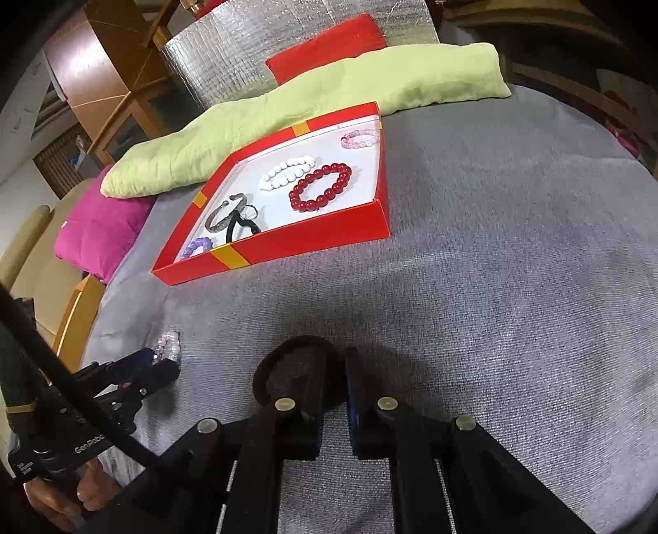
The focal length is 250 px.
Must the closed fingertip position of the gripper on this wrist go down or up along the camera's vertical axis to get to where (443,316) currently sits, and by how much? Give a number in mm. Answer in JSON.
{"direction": "up", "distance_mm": 23}

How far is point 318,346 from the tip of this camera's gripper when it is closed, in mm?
13

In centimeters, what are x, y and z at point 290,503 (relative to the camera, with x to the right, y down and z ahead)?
(-2.1, 10.7, 9.2)

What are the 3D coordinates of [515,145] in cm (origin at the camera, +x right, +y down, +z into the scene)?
(19.2, -15.2, 18.1)

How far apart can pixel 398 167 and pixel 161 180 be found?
0.461 m

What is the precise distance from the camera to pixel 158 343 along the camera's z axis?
0.196 meters

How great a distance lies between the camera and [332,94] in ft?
1.093

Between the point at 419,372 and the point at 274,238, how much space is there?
12.9 cm

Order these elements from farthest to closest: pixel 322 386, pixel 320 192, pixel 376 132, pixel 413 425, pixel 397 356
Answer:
pixel 376 132, pixel 320 192, pixel 397 356, pixel 322 386, pixel 413 425

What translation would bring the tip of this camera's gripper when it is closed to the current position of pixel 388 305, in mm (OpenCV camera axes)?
(29, -28, 6)

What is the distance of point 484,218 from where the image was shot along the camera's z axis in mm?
144

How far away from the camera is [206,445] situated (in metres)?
0.056

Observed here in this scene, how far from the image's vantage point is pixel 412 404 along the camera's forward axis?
101mm

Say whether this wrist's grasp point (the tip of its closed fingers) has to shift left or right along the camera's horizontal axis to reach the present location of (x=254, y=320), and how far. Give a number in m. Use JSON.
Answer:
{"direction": "left", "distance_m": 0.055}

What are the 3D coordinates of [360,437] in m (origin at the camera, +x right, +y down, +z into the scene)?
(0.008, 0.045, 0.068)

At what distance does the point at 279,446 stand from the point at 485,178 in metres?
0.225

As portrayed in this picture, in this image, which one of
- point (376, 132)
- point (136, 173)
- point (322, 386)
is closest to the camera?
point (322, 386)

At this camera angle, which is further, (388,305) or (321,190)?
(321,190)

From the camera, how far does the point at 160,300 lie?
247 millimetres

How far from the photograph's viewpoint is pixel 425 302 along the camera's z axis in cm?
12.8

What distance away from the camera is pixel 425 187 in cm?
18.3

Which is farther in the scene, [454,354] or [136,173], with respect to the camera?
[136,173]

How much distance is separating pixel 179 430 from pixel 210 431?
12.1 cm

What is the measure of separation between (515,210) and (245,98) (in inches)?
42.14

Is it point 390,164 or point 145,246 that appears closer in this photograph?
point 390,164

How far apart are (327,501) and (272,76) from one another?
1112 mm

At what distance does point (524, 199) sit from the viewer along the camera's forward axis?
140 millimetres
